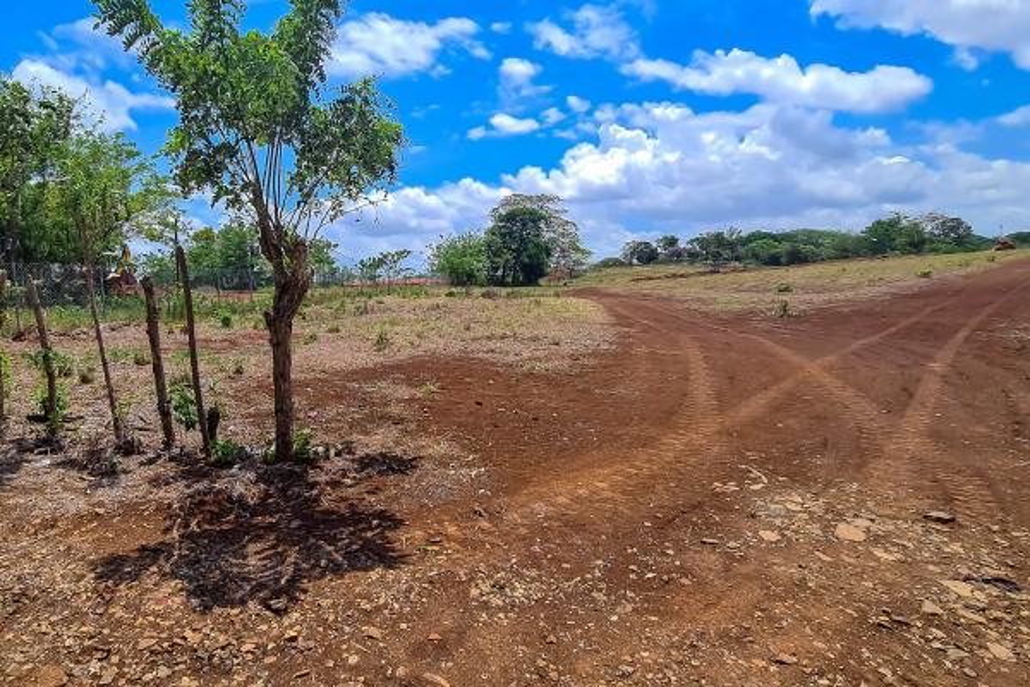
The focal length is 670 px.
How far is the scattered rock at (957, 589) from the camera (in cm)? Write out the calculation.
Edge pixels: (941, 581), (973, 596)
Real size: about 25.9 cm
Size in pixels = sqrt((973 - 941)^2 + (596 - 581)^2) = 35 px
Depth = focal length * real size / size in pixels = 670 * 25.9 / 35 = 495.8 cm
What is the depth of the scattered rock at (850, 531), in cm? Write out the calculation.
Edge pixels: (834, 530), (867, 535)
Real size: about 28.8 cm
Size in pixels = sqrt((867 - 834)^2 + (535 - 530)^2) = 33 px
Depth = focal length * real size / size in pixels = 670 * 28.8 / 33 = 584.7 cm
